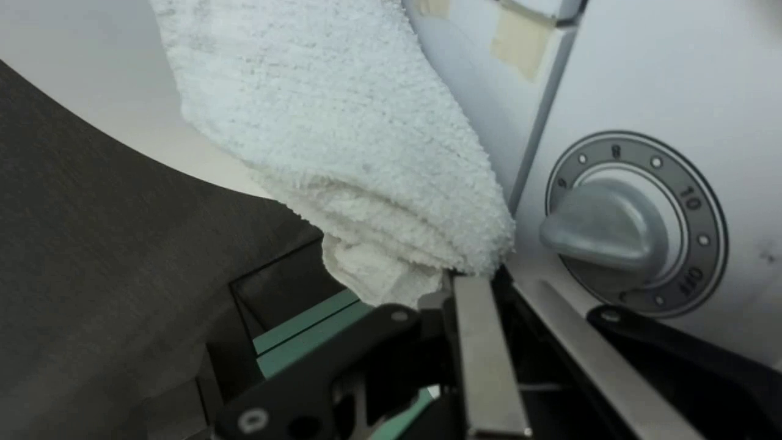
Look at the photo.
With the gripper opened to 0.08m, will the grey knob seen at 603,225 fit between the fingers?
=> Yes.
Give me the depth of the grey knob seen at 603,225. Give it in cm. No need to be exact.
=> About 13cm.
